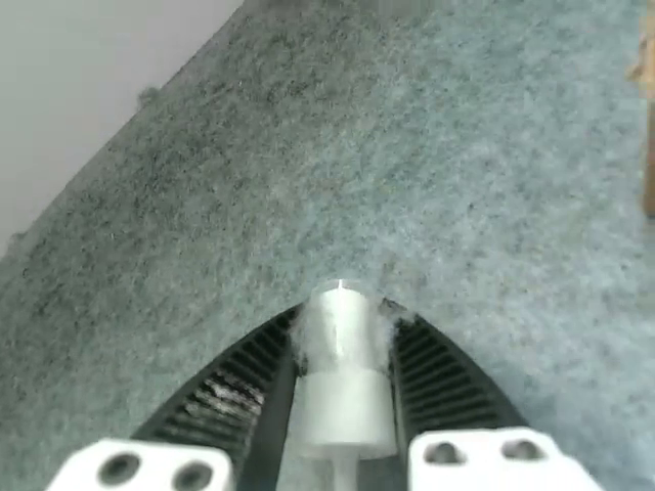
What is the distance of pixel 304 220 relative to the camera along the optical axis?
0.16 meters

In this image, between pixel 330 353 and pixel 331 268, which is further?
pixel 331 268

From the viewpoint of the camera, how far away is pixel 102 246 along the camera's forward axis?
7.88 inches

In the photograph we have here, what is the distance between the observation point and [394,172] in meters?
0.15

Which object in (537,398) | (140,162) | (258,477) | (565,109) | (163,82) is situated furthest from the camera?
(163,82)

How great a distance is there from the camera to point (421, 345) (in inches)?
4.24

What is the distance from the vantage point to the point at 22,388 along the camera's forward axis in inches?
7.21

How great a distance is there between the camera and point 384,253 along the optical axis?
140 mm

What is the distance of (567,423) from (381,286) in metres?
0.06

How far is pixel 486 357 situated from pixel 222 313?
0.09 meters

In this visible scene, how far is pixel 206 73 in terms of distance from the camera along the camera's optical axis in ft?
0.73

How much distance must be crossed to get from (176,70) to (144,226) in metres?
0.10

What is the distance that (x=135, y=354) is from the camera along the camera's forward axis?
6.49 inches

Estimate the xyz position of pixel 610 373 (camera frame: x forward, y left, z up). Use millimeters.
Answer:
(102, -62, -28)

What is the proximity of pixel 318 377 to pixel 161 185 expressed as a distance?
0.13m

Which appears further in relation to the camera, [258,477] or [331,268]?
[331,268]

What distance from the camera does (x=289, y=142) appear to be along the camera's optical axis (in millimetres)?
178

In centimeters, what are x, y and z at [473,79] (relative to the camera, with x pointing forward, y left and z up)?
(15.4, -4.8, 5.5)

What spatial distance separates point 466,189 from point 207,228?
0.317ft

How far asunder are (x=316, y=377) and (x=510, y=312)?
51mm

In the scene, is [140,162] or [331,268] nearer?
[331,268]

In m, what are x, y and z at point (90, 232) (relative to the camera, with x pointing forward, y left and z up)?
(0.208, 0.106, 0.006)

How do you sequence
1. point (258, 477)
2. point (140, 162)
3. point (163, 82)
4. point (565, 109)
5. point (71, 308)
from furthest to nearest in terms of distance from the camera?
point (163, 82), point (140, 162), point (71, 308), point (565, 109), point (258, 477)
